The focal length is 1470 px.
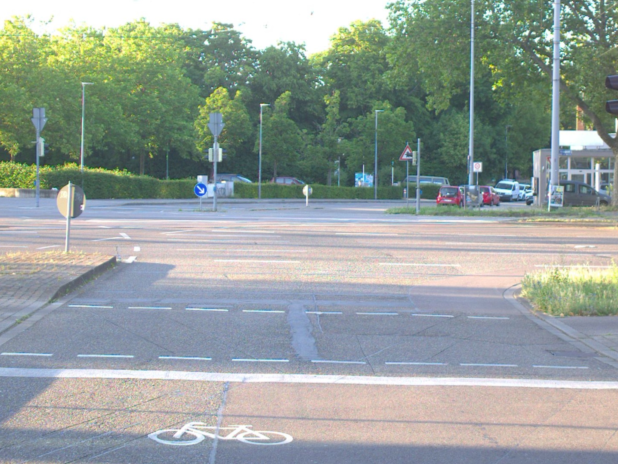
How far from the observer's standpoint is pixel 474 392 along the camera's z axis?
11.2 meters

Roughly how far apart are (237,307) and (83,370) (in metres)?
6.00

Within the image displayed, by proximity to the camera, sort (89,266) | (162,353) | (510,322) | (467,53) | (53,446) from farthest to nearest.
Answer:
(467,53) > (89,266) > (510,322) > (162,353) > (53,446)

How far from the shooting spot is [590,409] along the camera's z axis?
34.6 feet

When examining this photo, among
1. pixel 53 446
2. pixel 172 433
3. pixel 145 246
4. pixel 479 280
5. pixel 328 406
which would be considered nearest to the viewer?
pixel 53 446

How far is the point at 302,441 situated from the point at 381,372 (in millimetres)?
3537

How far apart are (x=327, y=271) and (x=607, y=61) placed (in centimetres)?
4297

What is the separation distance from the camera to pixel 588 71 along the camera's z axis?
221ft

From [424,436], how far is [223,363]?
150 inches

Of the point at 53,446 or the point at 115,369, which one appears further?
the point at 115,369

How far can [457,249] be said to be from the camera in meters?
30.6

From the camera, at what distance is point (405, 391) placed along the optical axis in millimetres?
11148

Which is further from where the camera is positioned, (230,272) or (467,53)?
(467,53)

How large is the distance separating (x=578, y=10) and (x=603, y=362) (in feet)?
180

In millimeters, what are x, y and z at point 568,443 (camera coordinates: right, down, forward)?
(1590, 1288, 9038)

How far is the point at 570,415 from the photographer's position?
10281mm

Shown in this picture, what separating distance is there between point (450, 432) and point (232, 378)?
2.87 meters

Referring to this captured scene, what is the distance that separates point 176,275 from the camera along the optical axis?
22.4 metres

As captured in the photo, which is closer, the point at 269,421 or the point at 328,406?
the point at 269,421

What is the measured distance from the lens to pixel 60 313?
1633 cm

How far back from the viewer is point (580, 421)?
9.88 m

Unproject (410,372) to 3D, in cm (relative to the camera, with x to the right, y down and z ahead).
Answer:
(86, 118, 1248)

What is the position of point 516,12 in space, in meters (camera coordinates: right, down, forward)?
(9.62, -10.10, 68.13)
